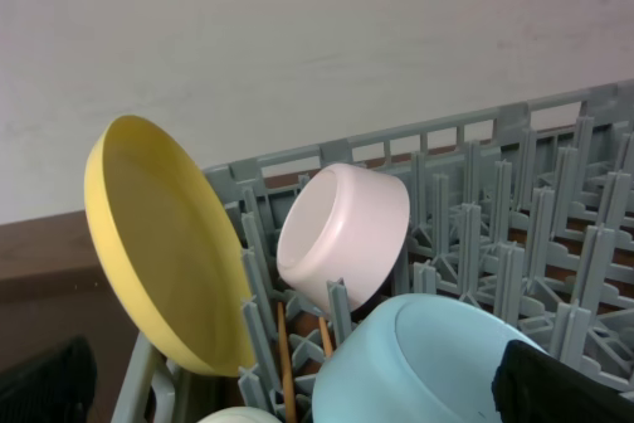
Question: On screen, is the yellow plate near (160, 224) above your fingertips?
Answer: yes

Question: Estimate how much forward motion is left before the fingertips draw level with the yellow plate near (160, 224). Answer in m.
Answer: approximately 0.175 m

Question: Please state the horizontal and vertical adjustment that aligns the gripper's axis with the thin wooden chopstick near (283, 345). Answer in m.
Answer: 0.007 m left, then 0.133 m down

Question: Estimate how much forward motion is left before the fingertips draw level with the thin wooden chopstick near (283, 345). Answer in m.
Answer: approximately 0.163 m

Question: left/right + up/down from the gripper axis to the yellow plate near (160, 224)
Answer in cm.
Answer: 8.9 cm left, then 4.2 cm down

